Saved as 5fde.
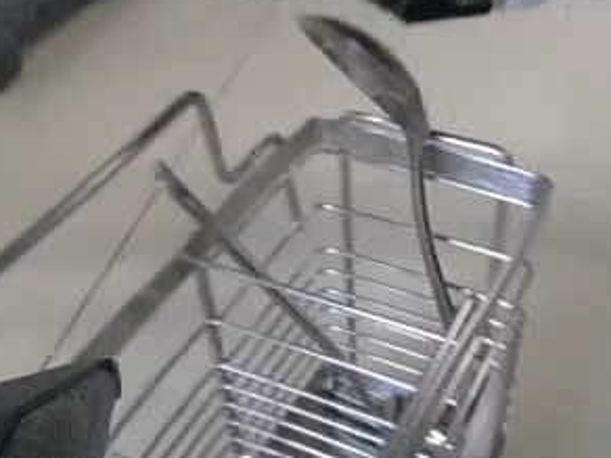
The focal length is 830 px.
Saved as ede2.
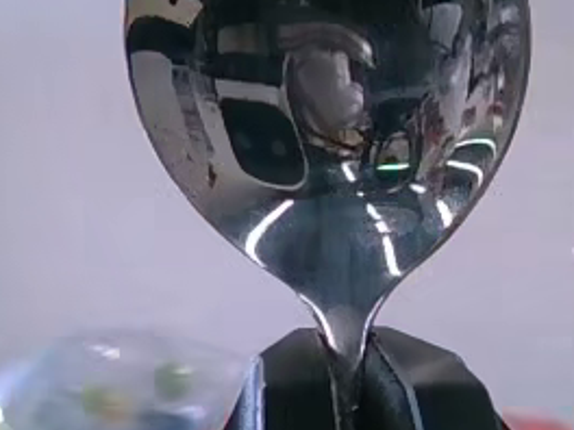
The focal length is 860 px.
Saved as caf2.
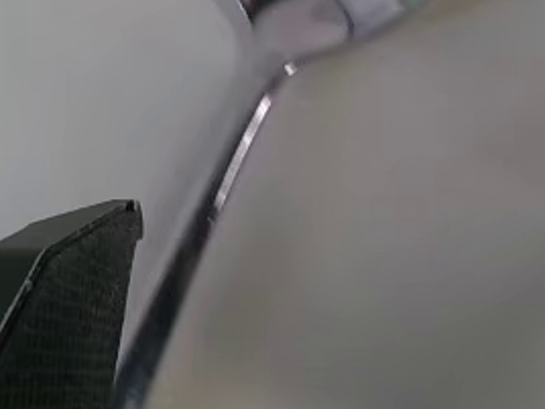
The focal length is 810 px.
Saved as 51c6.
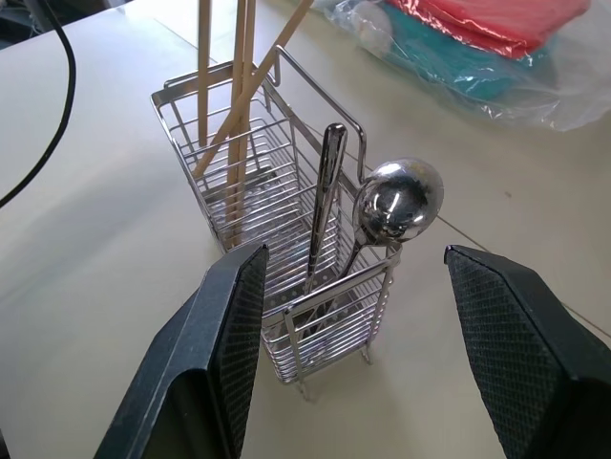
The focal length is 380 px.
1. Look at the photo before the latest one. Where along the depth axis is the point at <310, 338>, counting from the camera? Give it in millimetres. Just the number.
112
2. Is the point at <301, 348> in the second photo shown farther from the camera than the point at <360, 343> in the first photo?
No.
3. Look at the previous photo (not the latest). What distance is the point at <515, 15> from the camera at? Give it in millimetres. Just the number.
123
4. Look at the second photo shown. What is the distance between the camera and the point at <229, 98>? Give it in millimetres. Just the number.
105
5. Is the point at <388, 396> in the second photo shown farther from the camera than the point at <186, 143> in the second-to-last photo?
No.
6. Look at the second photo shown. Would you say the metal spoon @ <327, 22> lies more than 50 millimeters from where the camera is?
Yes.
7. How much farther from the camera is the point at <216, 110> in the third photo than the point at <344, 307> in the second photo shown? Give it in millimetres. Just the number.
21
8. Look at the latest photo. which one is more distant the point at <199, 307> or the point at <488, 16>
point at <488, 16>
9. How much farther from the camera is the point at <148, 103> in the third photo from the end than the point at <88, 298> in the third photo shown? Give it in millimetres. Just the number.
24
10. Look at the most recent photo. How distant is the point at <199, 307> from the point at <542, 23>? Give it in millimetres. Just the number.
556
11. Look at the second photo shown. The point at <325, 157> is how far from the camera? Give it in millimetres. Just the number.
104
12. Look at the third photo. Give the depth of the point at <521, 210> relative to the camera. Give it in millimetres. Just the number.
118
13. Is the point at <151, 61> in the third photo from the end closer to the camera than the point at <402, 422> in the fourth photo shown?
Yes.
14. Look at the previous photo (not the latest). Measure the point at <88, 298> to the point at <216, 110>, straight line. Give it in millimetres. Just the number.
47
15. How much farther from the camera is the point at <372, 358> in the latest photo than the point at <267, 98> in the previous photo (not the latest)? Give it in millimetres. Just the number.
154
